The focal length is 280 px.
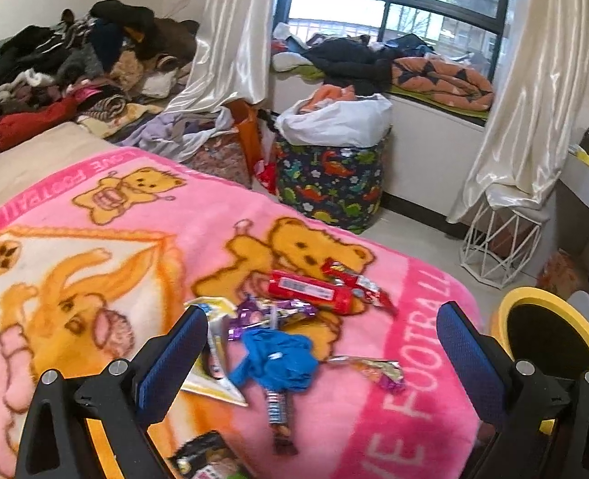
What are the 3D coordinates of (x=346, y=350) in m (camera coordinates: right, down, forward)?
(0.051, 0.112, 0.266)

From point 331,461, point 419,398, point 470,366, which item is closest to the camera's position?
point 470,366

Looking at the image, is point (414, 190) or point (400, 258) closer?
point (400, 258)

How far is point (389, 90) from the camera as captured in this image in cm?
126.1

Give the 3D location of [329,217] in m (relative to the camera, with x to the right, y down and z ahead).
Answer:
(0.161, -0.102, 1.292)

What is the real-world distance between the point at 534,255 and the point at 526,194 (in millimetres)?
480

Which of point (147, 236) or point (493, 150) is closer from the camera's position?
point (147, 236)

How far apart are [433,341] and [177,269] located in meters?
0.302

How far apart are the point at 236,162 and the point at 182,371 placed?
1425 mm

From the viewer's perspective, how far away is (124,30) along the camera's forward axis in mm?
974

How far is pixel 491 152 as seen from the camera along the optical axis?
1046 mm

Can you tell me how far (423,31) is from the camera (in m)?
1.533

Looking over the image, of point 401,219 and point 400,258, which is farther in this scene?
point 401,219

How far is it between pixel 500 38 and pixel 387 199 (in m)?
1.557

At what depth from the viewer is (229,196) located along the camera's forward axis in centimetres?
46.7

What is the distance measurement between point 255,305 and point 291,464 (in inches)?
5.74

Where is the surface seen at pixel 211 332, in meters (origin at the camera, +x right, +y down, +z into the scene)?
(-0.074, 0.081, 0.231)

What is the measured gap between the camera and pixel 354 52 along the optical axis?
1279 millimetres

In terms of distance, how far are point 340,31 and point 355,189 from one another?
1.622m

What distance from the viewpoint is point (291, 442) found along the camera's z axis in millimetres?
179

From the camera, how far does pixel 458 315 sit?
9.1 cm

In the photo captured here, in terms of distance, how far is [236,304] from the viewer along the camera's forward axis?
0.982 ft

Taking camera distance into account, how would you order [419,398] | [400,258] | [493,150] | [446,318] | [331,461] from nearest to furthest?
1. [446,318]
2. [331,461]
3. [419,398]
4. [400,258]
5. [493,150]
